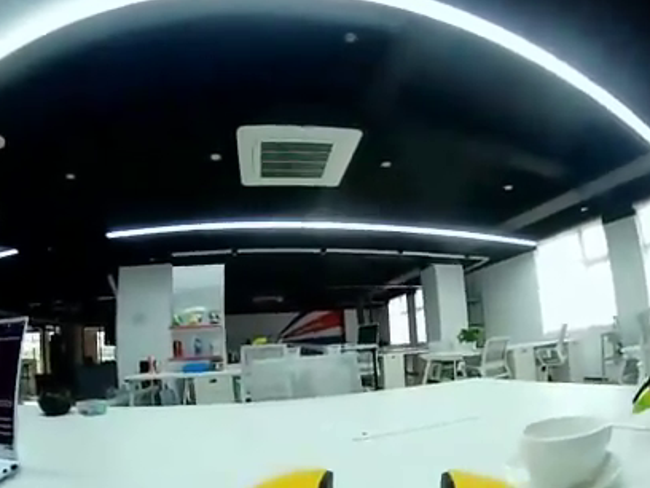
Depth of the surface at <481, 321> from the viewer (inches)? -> roughly 241.2 in
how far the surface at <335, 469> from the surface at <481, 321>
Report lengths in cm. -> roughly 663.2 cm
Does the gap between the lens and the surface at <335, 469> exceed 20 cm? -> yes
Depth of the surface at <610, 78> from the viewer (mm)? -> roughly 1688 mm
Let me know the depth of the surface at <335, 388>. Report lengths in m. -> roughly 1.260 m
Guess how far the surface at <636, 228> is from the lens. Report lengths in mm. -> roughly 3264 mm
